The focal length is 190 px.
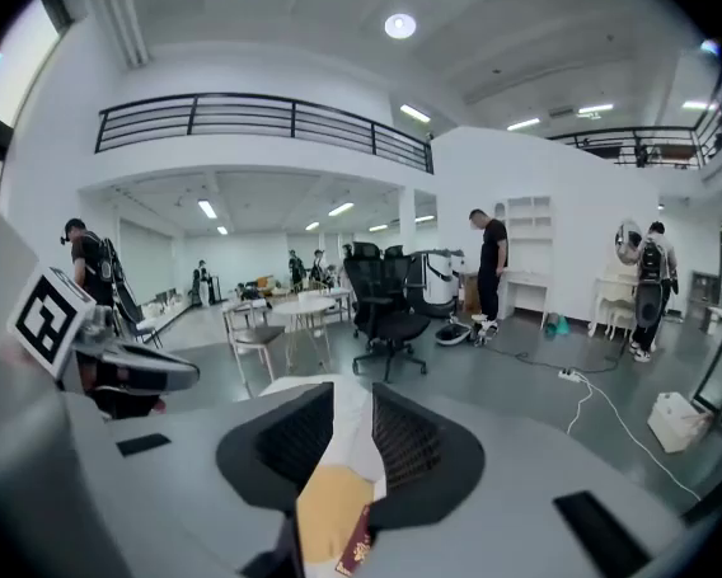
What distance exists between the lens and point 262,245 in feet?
21.944

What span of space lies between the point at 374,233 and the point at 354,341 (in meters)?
5.825

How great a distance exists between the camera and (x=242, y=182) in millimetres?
2805

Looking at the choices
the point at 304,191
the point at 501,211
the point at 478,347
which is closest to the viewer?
the point at 478,347

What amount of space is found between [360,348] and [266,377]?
1.026m

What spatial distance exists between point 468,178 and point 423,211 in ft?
8.839

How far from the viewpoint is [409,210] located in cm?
347.5

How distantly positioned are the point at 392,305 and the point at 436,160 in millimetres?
3651

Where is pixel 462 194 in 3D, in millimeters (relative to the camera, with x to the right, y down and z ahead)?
(1930, -1793, 3222)

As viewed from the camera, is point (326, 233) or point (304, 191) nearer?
point (304, 191)

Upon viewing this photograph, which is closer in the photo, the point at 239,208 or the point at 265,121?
the point at 265,121

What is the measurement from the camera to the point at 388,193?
4303 mm

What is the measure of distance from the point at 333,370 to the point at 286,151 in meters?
2.825

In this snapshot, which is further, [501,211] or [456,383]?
[501,211]

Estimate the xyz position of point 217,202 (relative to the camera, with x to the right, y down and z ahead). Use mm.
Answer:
(-2948, -1803, 3218)

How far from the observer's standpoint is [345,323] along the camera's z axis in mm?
2982

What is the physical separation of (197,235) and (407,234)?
22.884 feet

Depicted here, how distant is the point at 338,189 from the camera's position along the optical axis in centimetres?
389.9

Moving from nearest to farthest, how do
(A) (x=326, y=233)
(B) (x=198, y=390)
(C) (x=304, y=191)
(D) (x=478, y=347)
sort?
(B) (x=198, y=390) < (D) (x=478, y=347) < (C) (x=304, y=191) < (A) (x=326, y=233)

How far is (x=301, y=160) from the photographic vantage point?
2.357 metres

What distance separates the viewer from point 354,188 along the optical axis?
3.927 meters

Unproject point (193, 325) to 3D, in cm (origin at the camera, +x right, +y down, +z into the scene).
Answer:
(-398.5, 87.7, 365.6)

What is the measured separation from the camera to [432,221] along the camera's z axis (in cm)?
630.0
